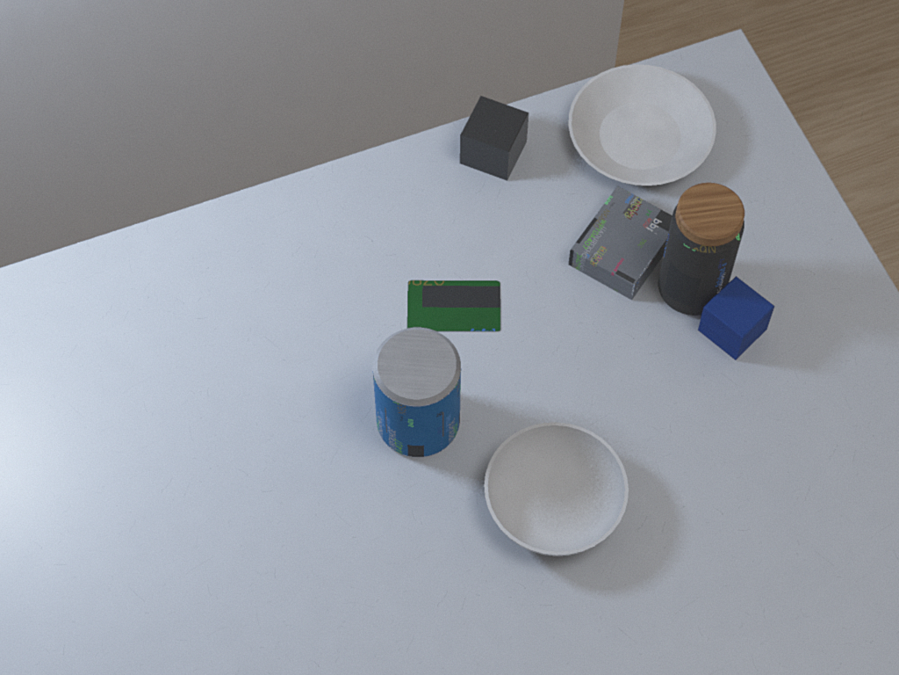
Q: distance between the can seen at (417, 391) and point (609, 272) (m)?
0.25

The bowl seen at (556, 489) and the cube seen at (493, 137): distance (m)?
0.35

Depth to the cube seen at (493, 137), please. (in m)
1.65

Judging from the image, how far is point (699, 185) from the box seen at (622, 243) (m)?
0.12

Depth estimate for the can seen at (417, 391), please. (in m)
1.45

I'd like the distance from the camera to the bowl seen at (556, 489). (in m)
1.52

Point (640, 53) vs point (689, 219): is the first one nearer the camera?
no

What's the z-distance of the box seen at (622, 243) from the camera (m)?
1.62

